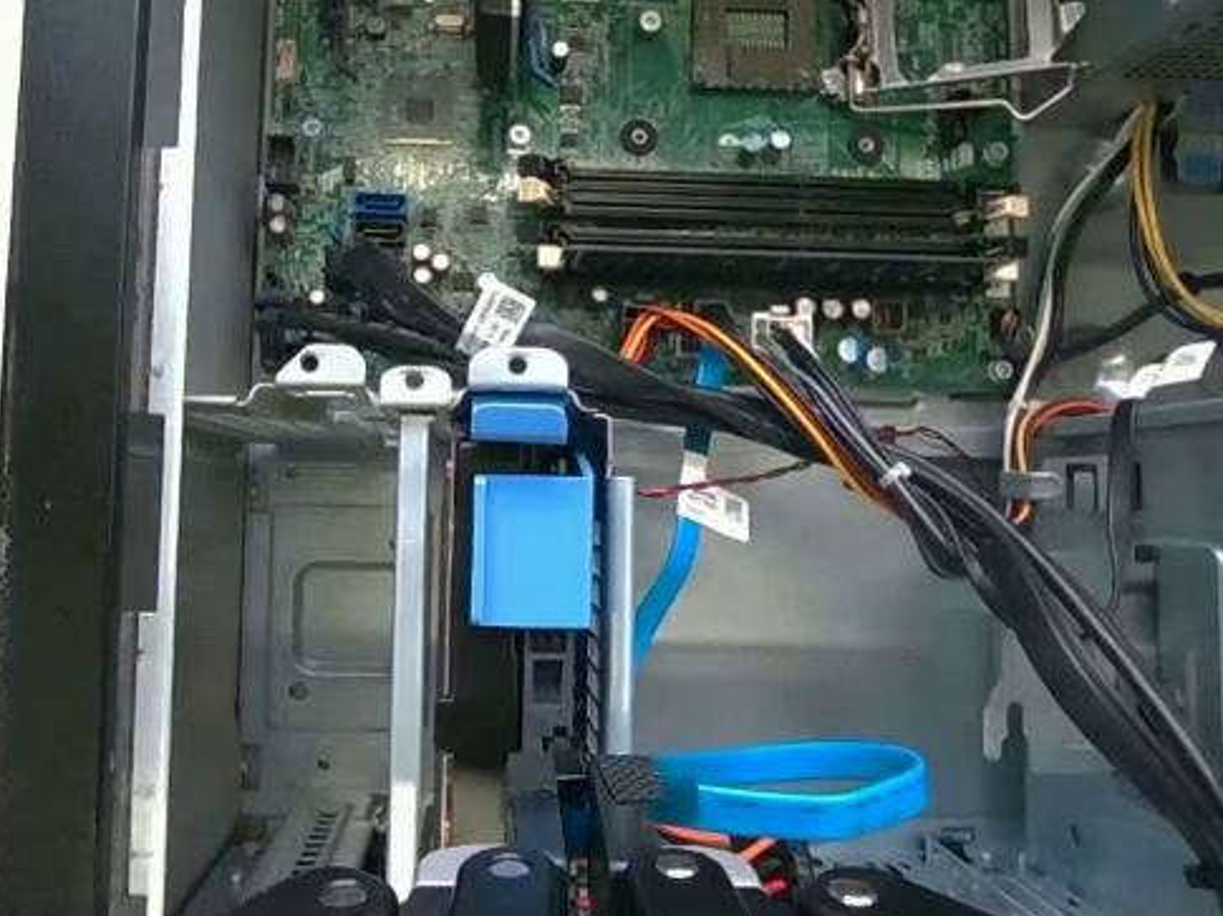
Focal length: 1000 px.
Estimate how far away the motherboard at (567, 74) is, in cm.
32.3
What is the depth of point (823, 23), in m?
0.328
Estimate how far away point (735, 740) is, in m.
0.328
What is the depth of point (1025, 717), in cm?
27.3
